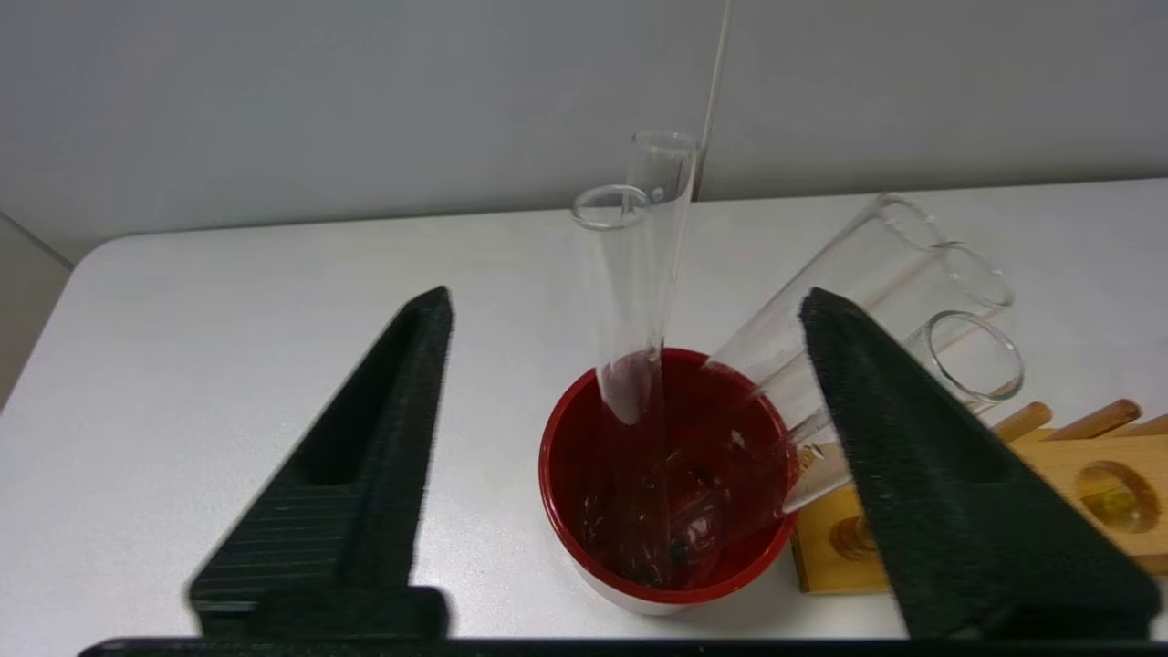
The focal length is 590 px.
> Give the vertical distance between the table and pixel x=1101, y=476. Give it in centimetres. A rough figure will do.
about 8 cm
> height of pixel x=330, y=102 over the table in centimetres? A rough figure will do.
about 8 cm
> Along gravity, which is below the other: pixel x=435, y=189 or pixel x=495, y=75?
pixel x=435, y=189
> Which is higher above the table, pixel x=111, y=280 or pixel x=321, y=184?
pixel x=321, y=184
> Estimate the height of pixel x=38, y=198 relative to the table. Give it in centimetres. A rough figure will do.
about 3 cm
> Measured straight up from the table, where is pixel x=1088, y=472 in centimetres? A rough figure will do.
about 9 cm
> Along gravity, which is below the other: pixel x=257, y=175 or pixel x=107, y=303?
pixel x=107, y=303
